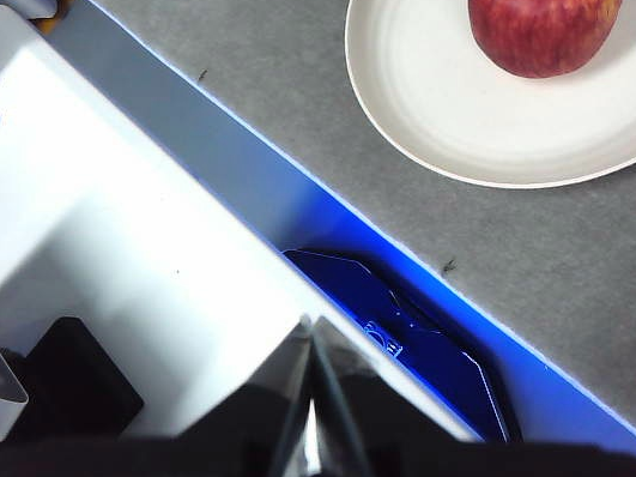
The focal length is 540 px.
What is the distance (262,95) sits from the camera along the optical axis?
0.360m

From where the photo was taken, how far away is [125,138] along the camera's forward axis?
1.279 ft

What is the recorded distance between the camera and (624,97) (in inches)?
10.98

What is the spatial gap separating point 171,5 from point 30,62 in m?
0.135

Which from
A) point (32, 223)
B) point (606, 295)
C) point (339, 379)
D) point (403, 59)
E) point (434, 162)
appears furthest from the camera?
point (32, 223)

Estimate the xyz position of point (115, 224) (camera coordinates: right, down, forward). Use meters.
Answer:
(-0.142, -0.010, 0.379)

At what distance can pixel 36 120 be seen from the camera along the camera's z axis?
1.395 feet

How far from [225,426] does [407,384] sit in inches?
8.51

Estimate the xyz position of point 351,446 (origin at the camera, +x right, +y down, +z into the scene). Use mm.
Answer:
(5, 32, 84)

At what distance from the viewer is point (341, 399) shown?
9.1 cm

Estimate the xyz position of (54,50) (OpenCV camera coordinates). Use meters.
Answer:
(-0.214, -0.152, 0.437)

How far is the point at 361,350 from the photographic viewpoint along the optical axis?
11.77 inches

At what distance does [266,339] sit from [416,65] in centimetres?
18.8

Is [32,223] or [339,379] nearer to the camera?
[339,379]

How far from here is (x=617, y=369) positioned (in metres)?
0.262

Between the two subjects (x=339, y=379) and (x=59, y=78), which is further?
(x=59, y=78)

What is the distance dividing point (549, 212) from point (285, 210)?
3.165 ft

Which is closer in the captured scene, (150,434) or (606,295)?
(606,295)

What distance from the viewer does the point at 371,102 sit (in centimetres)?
31.7

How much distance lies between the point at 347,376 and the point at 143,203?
30.6 centimetres

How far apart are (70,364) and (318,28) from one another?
276 millimetres

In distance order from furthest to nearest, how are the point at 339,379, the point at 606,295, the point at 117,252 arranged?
the point at 117,252, the point at 606,295, the point at 339,379

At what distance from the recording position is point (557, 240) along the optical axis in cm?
28.2
